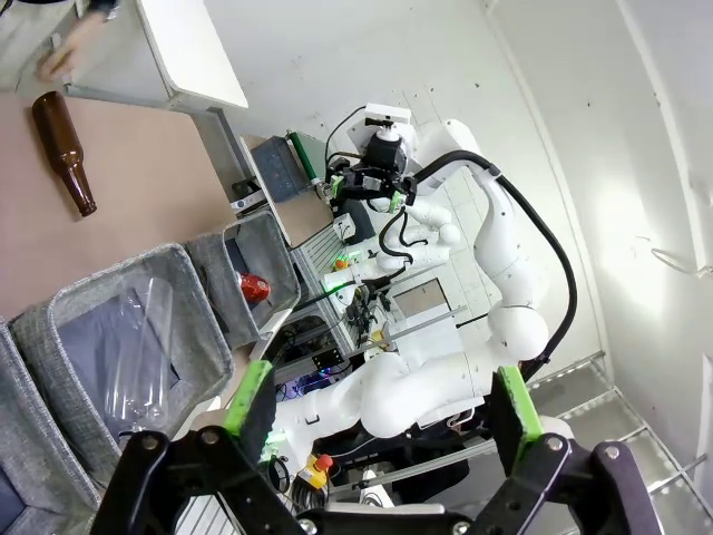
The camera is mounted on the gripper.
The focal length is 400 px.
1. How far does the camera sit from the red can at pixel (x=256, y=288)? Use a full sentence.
By my estimate, the red can at pixel (x=256, y=288) is 0.85 m from the camera.
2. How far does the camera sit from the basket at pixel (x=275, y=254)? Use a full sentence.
By my estimate, the basket at pixel (x=275, y=254) is 0.95 m from the camera.
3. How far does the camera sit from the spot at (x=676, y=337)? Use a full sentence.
By my estimate, the spot at (x=676, y=337) is 2.19 m from the camera.
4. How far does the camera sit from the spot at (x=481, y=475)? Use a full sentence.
By my estimate, the spot at (x=481, y=475) is 2.91 m from the camera.
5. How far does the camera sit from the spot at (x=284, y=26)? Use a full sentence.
By my estimate, the spot at (x=284, y=26) is 2.53 m from the camera.
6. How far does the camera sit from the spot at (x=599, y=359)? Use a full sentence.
By my estimate, the spot at (x=599, y=359) is 3.45 m from the camera.
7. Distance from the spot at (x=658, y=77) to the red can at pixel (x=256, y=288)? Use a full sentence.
Going straight from the red can at pixel (x=256, y=288) to the spot at (x=658, y=77) covers 2.21 m.
